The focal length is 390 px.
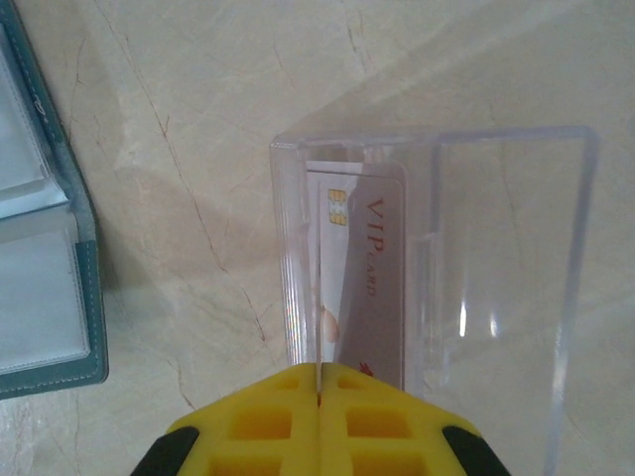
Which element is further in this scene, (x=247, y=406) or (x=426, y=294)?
(x=426, y=294)

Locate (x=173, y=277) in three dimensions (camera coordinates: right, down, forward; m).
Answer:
(-0.061, 0.017, 0.171)

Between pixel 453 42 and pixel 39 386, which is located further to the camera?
pixel 39 386

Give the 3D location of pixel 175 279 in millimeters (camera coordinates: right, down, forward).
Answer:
(-61, 17, 171)

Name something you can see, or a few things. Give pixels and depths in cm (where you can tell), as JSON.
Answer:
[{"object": "worktop", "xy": [198, 119], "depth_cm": 15.1}, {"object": "credit card", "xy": [362, 268]}, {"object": "clear box", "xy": [516, 248]}]

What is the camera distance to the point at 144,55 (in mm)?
147

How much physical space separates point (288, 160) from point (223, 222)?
0.038 m

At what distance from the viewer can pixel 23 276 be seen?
0.516ft

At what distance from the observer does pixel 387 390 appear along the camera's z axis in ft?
0.248

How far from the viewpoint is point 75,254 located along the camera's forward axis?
0.157 metres

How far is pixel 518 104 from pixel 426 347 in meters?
0.103

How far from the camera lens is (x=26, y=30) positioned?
0.489 ft

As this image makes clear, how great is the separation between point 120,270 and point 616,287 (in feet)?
0.676

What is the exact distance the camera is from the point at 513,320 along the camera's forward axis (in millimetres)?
161

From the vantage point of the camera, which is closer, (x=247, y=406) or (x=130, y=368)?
(x=247, y=406)

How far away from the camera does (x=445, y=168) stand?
0.483 feet

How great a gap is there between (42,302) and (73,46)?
102mm

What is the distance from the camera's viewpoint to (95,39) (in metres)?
0.147
